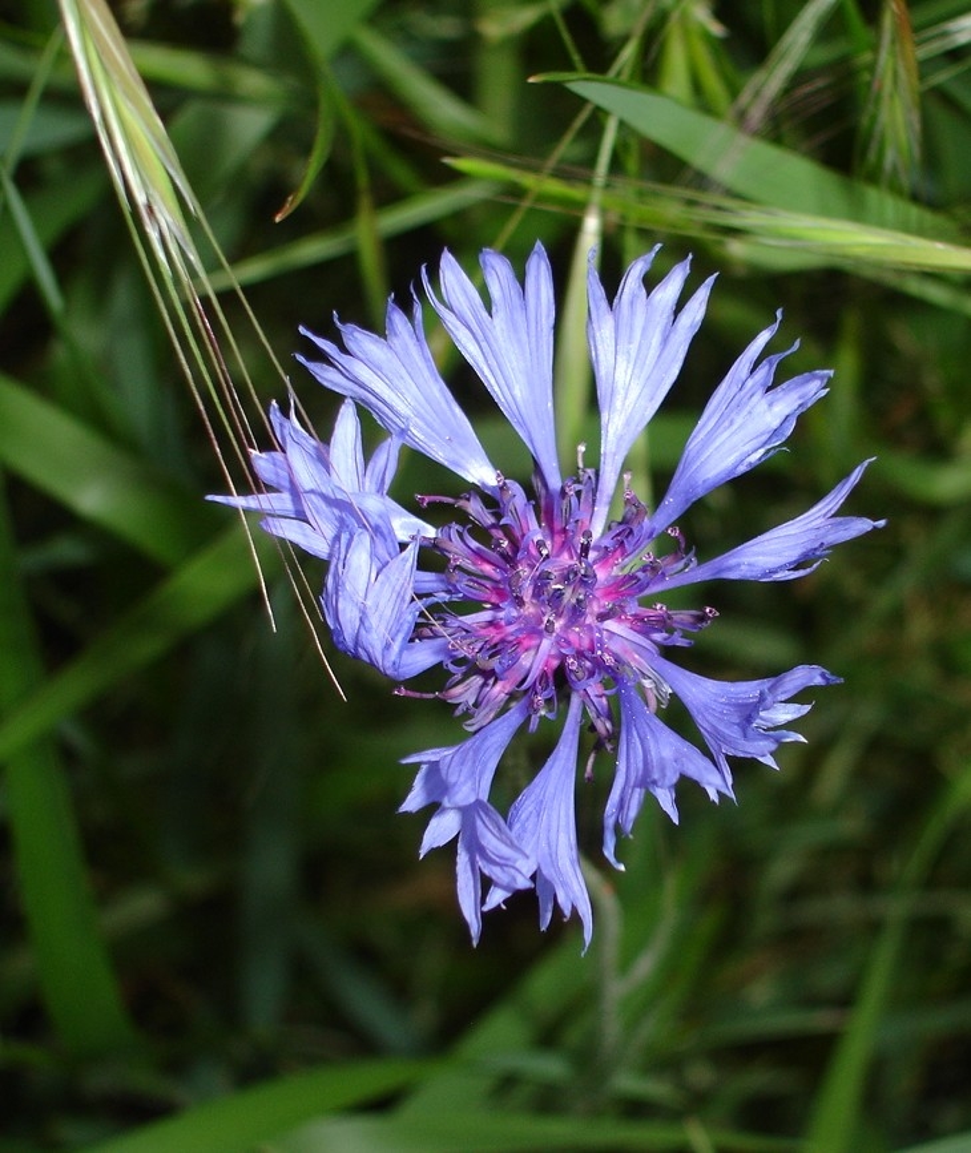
Q: How far should the jaws open to grab the violet flower center seen at (x=551, y=601)? Tell me briefly.
A: Around 1.7 cm across.
Q: Actual length of the blue petal seen at (x=635, y=358), please. Tell me briefly.
A: Probably 1.7 cm.
Q: Please tell me the depth of the blue petal seen at (x=635, y=358) as seen from the camera. Tell me briefly.
A: The depth is 10.2 cm.
